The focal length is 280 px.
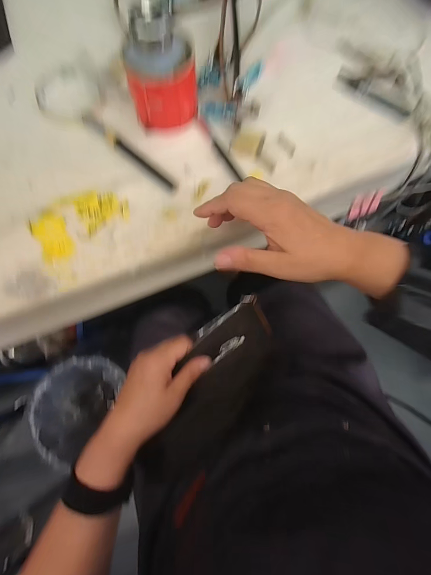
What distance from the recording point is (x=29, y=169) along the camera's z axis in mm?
338

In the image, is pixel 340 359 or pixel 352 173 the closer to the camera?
pixel 352 173

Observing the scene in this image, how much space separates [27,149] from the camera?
1.127 feet

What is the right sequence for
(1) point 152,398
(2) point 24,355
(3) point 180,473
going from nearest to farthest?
(1) point 152,398 → (3) point 180,473 → (2) point 24,355

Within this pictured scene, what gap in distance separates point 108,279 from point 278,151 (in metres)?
0.256

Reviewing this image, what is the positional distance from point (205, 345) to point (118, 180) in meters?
0.222

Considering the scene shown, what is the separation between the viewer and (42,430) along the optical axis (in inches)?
28.30

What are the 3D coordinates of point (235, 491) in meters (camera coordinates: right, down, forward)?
(0.022, 0.226, 0.308)

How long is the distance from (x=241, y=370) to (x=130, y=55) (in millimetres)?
365

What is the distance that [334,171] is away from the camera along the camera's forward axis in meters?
0.334

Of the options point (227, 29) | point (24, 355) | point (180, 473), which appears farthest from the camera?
point (24, 355)

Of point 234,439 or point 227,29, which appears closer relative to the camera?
point 234,439

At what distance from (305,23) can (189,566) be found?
0.670 meters

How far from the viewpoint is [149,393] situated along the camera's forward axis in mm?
282

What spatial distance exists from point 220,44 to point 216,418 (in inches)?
18.70

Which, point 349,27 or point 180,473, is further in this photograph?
point 349,27

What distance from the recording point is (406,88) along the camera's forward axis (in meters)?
0.352

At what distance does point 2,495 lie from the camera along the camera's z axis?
3.021 ft

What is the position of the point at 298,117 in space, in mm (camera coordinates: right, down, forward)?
(104, -212, 346)

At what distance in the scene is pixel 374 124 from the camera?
1.137ft

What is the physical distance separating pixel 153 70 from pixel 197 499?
46.5 centimetres

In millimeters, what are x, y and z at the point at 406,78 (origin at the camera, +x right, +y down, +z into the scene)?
(244, -266, 353)

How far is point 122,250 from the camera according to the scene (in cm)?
31.4
